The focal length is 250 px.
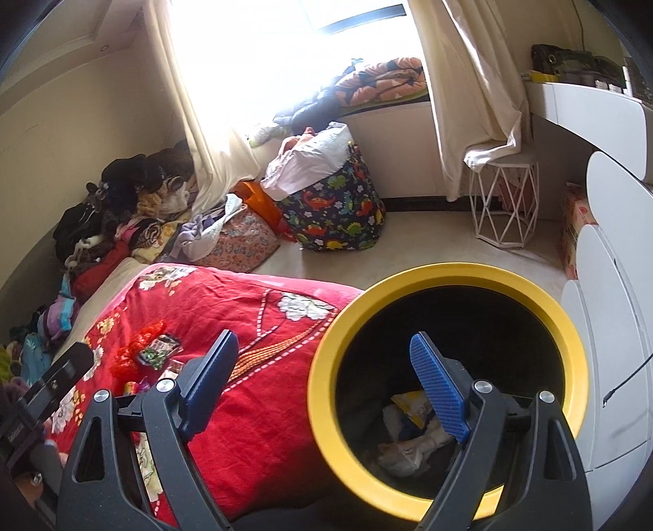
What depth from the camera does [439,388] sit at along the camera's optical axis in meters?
0.08

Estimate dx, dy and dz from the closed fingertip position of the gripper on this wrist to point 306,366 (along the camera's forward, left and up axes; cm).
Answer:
(13.6, 2.1, -7.2)

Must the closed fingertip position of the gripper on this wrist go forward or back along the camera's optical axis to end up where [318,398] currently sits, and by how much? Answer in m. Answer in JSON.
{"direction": "forward", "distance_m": 0.063}

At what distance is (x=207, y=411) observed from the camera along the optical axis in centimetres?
7.5

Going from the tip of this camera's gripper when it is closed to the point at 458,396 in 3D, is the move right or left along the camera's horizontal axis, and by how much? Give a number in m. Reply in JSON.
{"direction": "right", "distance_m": 0.044}

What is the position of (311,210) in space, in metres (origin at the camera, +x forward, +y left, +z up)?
(1.163, 0.063, 0.277)

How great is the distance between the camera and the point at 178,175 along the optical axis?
1504 mm

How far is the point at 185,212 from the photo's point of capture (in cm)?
156.1

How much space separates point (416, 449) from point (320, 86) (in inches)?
63.35

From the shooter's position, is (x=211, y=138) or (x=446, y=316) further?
(x=211, y=138)

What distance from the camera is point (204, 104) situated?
1320 mm

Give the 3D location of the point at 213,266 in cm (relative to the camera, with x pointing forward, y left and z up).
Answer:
(136.6, 64.9, 1.6)

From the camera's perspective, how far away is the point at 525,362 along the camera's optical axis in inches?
8.17

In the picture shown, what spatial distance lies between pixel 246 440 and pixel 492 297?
1.019 ft

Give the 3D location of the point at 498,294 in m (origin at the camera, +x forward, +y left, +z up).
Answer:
(0.237, -0.201, -0.030)

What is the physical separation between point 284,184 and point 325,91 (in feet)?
2.10

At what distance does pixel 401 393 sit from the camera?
36.0 centimetres

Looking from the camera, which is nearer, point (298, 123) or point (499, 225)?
point (499, 225)

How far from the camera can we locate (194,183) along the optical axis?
1600mm

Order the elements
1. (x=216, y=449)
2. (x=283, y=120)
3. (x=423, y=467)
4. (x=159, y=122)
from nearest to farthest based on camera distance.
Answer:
(x=216, y=449), (x=423, y=467), (x=283, y=120), (x=159, y=122)

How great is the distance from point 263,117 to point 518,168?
1.76 m

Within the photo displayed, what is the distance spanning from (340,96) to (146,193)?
1.40 meters

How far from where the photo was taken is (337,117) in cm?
120.4

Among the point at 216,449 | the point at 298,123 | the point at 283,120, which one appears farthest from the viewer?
the point at 283,120

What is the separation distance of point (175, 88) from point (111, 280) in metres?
1.37

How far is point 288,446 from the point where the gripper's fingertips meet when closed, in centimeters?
15.9
